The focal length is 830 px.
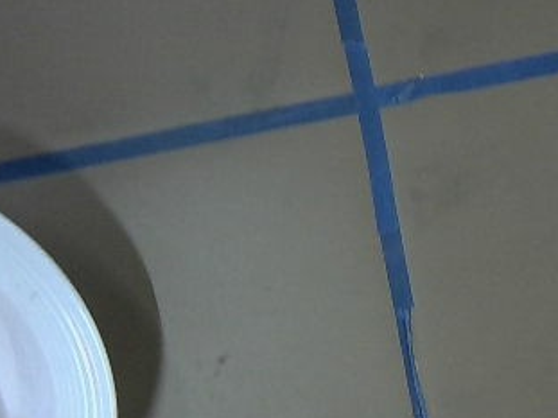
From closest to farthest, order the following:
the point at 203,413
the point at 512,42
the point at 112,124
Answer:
the point at 512,42 → the point at 112,124 → the point at 203,413

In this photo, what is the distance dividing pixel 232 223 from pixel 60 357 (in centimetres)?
10.0

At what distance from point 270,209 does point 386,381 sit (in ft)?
0.345

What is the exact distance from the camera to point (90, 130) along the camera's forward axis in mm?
405

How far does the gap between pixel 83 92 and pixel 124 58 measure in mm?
25

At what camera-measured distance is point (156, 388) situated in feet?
1.410

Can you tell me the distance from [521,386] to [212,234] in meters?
0.172

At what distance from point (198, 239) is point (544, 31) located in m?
0.190

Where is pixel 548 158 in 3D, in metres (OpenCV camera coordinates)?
(0.127, -0.024, 0.384)

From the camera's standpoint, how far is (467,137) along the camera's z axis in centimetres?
38.6

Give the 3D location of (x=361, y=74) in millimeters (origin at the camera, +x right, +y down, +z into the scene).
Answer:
(38, -62, 385)

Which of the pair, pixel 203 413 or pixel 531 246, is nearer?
pixel 531 246

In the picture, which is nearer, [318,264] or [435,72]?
[435,72]

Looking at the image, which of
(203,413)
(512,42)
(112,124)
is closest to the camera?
(512,42)

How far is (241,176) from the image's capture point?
1.319 feet

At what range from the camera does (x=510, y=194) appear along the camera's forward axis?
1.278 feet

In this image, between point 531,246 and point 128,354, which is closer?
point 531,246

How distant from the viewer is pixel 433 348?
16.16 inches

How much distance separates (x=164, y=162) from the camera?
40.4 cm

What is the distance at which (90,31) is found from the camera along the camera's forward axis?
39.5cm

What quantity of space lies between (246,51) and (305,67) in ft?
0.091

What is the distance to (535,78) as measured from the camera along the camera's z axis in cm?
37.7

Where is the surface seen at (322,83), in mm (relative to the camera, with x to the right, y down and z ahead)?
(20, -58, 388)
